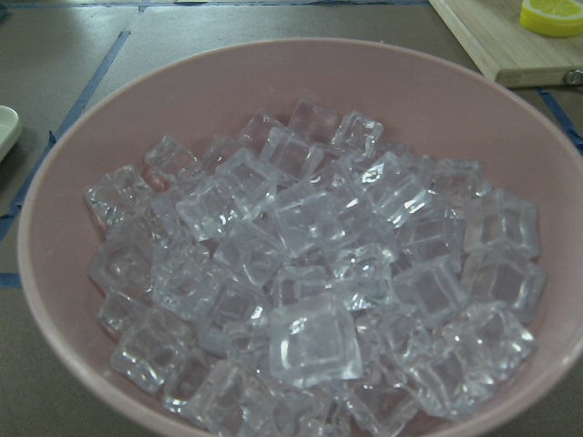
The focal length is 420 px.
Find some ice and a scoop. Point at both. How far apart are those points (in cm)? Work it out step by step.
Ice: pixel (314, 348), depth ≈ 14.1 cm
Scoop: pixel (11, 127), depth ≈ 32.3 cm
Gap in the image plane ≈ 25.0 cm
Depth gap = 32.3 - 14.1 = 18.2 cm
Distance = sqrt(gap in the image plane^2 + depth gap^2) = sqrt(25.0^2 + 18.2^2) = 30.9 cm
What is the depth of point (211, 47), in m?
0.429
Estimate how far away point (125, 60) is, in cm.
41.5
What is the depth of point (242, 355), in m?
0.145
